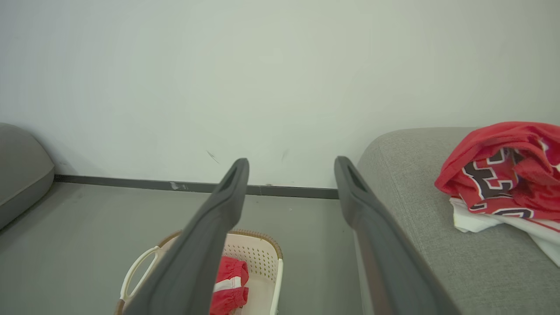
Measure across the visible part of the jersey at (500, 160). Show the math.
Physical span ≈ 9.3 cm
Endpoints: (496, 214), (504, 122)
Apparent span = sqrt((504 - 496)^2 + (214 - 122)^2) = 92 px
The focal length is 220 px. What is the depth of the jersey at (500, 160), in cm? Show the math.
Distance = focal length * physical span / apparent span = 220 * 9.3 / 92 = 22.2 cm
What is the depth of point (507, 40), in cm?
41.4
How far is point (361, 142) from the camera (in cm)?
60.7
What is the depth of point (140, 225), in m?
0.73
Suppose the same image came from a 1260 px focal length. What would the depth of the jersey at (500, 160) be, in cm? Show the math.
Distance = focal length * physical span / apparent span = 1260 * 9.3 / 92 = 127.4 cm
